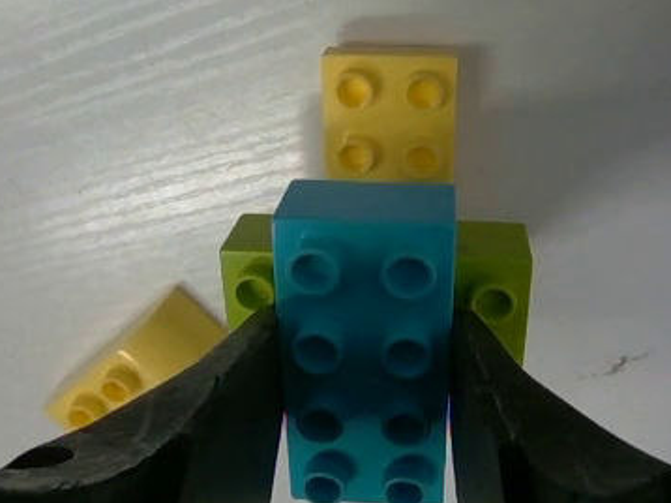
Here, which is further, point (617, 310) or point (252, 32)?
point (617, 310)

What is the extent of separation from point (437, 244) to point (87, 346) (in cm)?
14.6

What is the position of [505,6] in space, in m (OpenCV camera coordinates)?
(0.040, -0.058, 0.171)

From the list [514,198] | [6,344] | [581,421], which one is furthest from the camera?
[6,344]

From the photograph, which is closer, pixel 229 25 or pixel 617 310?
pixel 229 25

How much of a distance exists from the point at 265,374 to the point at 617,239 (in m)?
0.11

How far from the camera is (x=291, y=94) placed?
0.618ft

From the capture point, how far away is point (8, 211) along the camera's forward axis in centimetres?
21.6

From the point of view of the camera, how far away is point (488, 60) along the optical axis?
17.7 cm

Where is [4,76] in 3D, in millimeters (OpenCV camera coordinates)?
(-86, -46, 198)

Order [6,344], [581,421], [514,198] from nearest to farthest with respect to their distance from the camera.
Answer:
[581,421]
[514,198]
[6,344]

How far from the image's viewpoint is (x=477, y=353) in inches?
4.50

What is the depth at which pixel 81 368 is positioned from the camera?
0.23 m

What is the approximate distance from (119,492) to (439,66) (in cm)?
12.9

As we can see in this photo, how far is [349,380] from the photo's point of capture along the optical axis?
141 mm

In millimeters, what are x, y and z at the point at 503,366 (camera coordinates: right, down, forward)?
(25, 17, 107)

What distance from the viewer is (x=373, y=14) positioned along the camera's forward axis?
0.577 feet

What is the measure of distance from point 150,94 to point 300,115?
39 mm

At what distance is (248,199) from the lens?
8.02 inches

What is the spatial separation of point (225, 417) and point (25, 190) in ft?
0.46

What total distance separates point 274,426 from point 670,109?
12.2cm

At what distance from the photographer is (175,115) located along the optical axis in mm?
196

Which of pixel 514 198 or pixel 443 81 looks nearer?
pixel 443 81
